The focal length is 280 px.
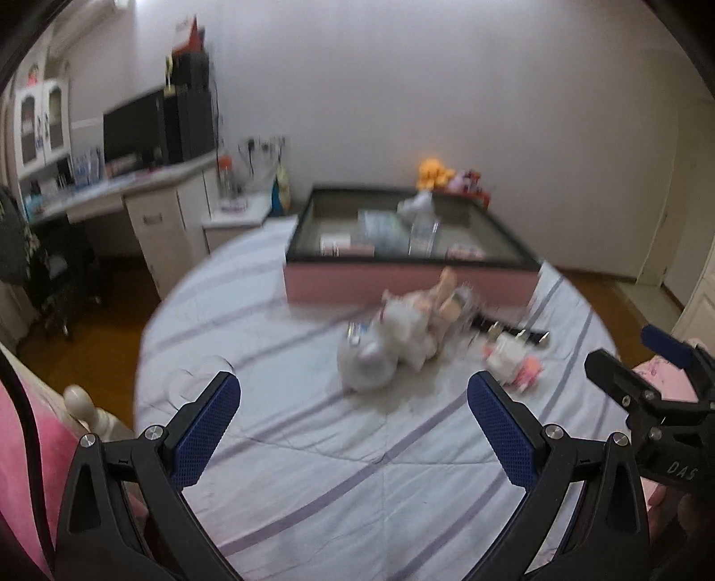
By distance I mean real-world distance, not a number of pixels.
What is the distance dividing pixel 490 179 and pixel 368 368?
1599 mm

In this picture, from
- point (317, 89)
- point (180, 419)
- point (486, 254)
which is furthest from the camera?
point (317, 89)

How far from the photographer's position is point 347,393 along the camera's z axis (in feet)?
0.628

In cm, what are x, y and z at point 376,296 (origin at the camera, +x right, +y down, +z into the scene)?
(2.5, 0.2, 26.8)

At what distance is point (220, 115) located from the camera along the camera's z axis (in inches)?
43.87

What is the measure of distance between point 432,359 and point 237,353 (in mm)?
165

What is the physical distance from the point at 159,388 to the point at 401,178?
1.458 meters

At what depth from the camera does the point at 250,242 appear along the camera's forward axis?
1.228 feet

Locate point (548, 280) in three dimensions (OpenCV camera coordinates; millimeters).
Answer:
(287, -20, 326)

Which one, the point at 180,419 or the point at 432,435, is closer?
the point at 180,419

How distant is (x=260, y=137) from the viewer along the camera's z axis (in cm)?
122.1

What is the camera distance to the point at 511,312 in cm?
27.2

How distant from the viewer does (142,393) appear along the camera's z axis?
170mm

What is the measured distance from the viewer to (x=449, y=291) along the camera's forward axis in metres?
0.195

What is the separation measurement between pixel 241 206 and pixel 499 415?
135.4 centimetres

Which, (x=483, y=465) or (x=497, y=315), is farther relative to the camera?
(x=497, y=315)

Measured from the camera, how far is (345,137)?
49.01 inches
